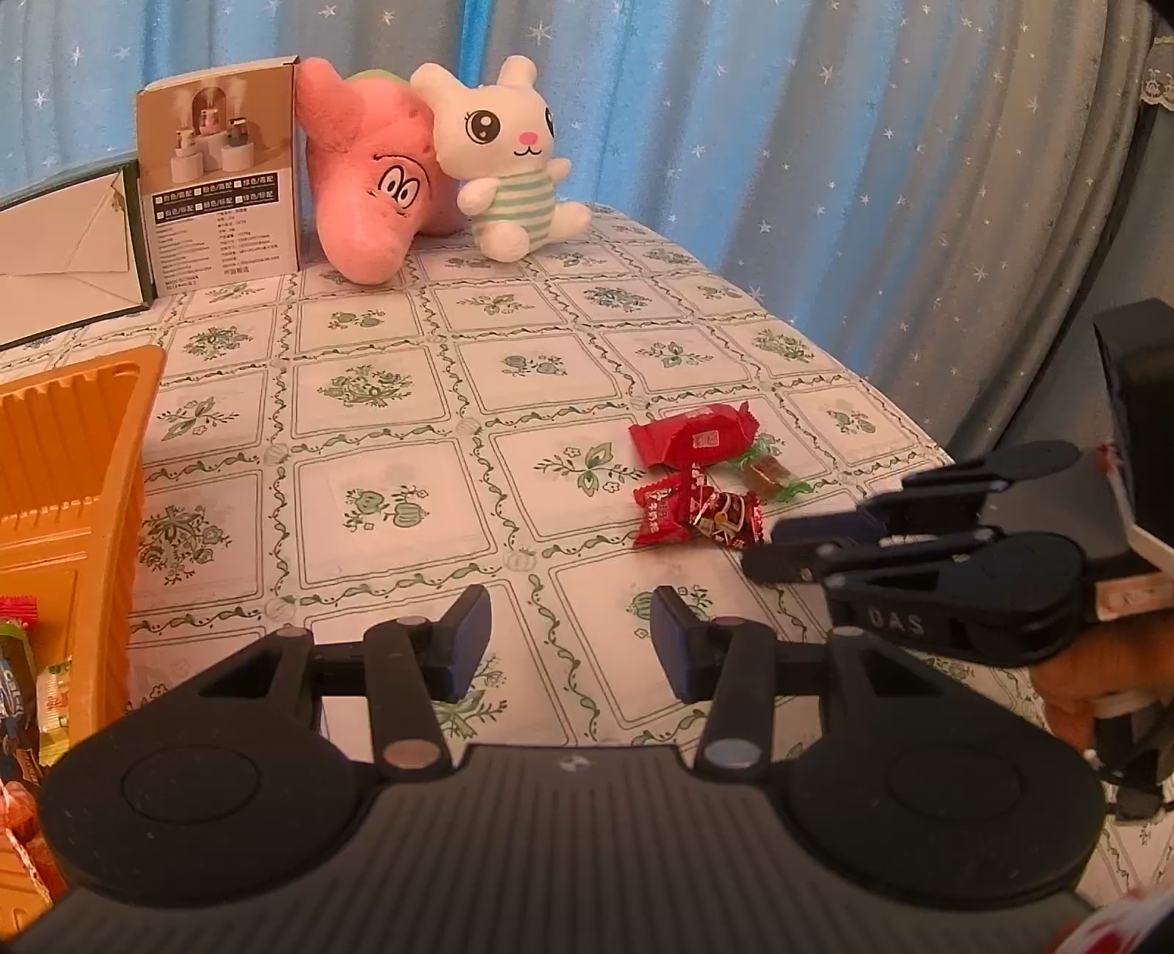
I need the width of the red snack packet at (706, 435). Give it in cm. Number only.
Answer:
3
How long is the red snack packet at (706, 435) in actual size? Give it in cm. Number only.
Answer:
7
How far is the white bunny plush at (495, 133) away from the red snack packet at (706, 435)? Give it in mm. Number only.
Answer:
295
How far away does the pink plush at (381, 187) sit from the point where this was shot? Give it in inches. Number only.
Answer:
15
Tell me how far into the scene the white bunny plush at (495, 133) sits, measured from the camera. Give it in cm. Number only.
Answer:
37
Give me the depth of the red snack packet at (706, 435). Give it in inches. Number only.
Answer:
11
